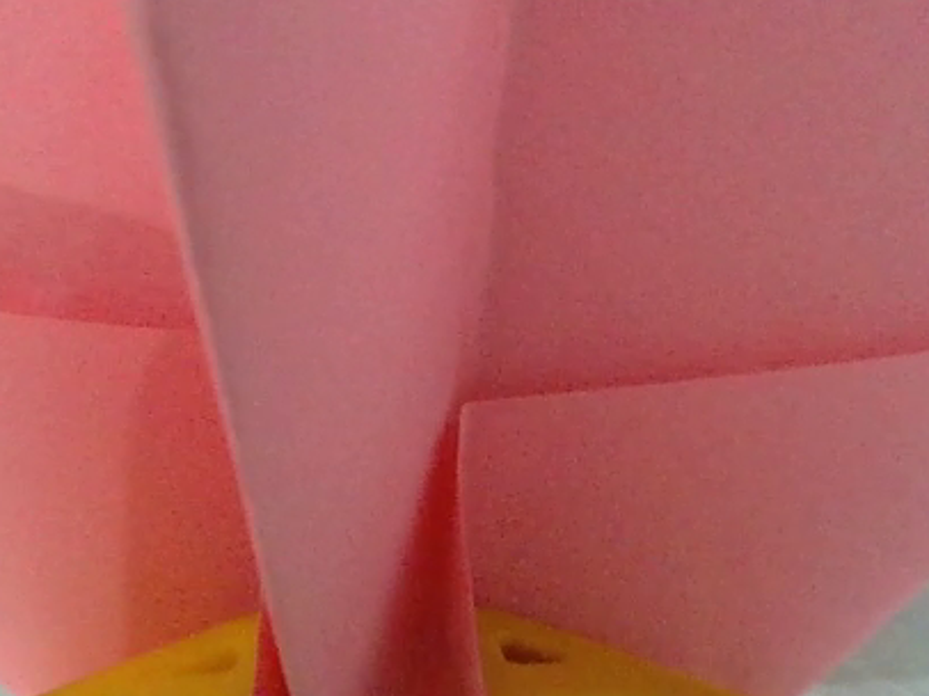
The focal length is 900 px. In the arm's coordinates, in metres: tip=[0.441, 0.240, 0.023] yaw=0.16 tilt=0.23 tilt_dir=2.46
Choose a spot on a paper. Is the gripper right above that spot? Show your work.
Paper: pixel (625, 129)
Going straight down, the gripper lands at: (367, 660)
Gap right in the image ~ 0.023 m
Gap up in the image ~ 0.053 m
Image right, in the arm's axes = (cos(yaw), sin(yaw)) = (cos(0.16), sin(0.16)) = (0.987, 0.159)
Image up, in the arm's axes = (-sin(yaw), cos(yaw)) = (-0.159, 0.987)
Move = gap right * image right + gap up * image up = 0.023 * (0.987, 0.159) + 0.053 * (-0.159, 0.987) = (0.014, 0.056) m
New position = tip + move = (0.441, 0.240) + (0.014, 0.056) = (0.455, 0.296) m
Length of the move = sqrt(0.014**2 + 0.056**2) = 0.058 m
Lined up (within 0.02 m)? 0.058 >= 0.02, so no
